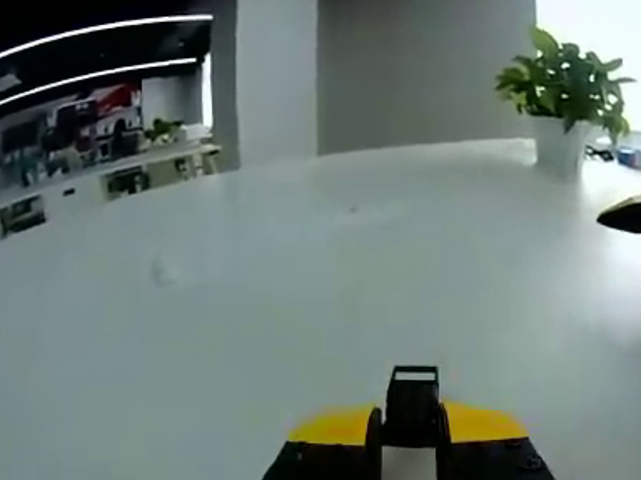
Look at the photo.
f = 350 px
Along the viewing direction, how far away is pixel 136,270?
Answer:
324 millimetres
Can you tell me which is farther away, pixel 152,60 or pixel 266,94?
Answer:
pixel 152,60
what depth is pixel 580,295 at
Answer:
201 millimetres
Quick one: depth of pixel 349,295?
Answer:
245 millimetres
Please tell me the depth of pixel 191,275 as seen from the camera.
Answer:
301 millimetres
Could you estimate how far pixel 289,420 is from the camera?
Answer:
145 millimetres
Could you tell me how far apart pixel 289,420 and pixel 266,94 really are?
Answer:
2551 millimetres
